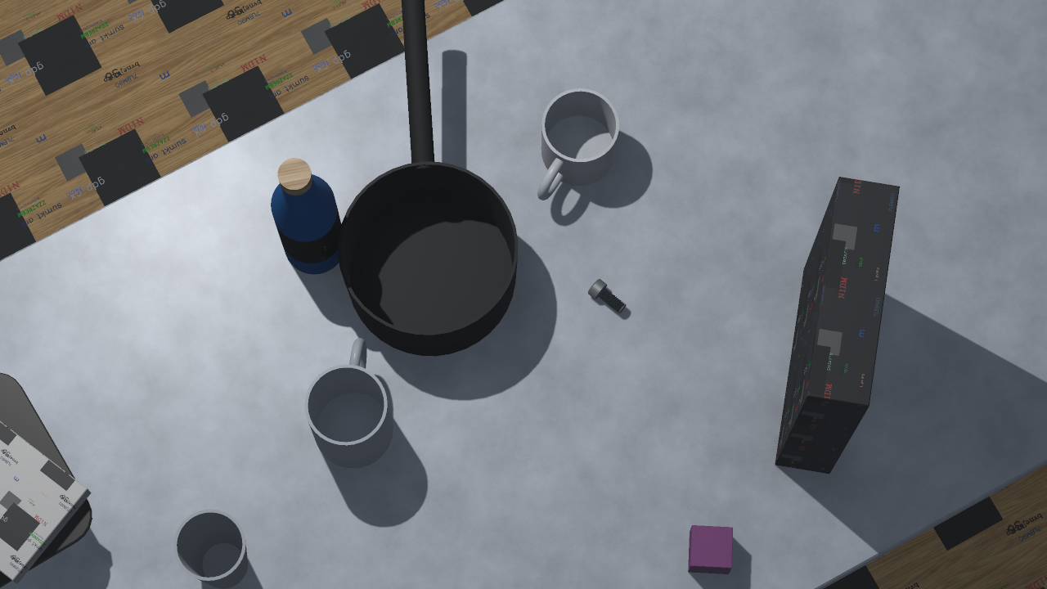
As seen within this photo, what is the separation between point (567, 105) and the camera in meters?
2.555

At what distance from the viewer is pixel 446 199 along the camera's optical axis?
2.571 meters

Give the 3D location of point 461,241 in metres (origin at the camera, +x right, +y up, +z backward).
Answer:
(-0.060, 0.052, -2.560)

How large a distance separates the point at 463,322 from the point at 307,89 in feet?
2.620

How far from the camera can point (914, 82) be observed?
2606mm

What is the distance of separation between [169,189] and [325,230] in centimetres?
22.1

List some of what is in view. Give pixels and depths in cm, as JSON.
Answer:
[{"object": "pot", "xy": [428, 236], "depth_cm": 256.1}, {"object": "bolt", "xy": [606, 295], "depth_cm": 253.6}]

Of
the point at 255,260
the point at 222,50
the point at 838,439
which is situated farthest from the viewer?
the point at 222,50

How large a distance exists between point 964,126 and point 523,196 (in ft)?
1.455

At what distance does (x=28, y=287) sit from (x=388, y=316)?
353 mm

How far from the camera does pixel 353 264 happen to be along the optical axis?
2.554 meters

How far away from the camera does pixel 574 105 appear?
8.403 ft

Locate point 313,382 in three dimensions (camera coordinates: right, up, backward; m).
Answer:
(-0.194, -0.081, -2.416)

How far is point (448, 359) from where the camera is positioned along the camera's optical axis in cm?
253.4

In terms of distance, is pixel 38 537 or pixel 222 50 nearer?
pixel 38 537

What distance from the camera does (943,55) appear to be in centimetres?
261.3

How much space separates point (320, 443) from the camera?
96.46 inches
